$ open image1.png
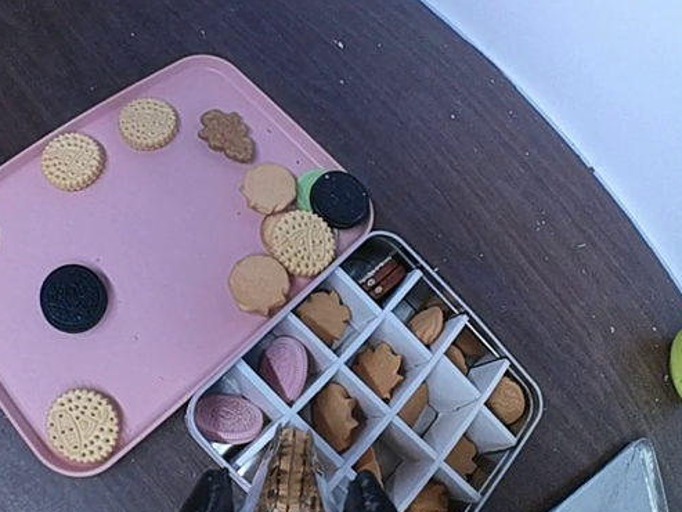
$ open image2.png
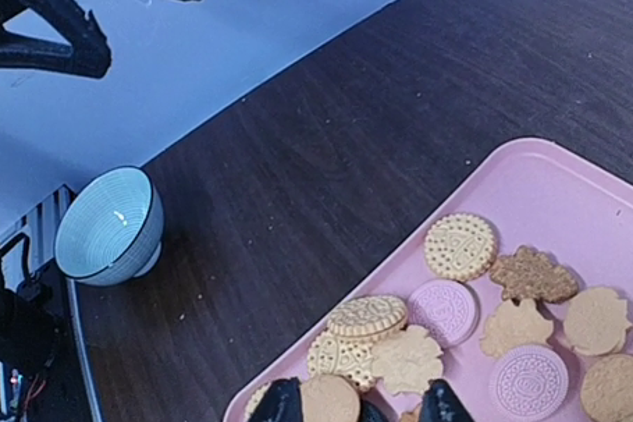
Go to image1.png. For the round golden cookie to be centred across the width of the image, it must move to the right.
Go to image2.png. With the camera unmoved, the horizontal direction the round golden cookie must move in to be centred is left.
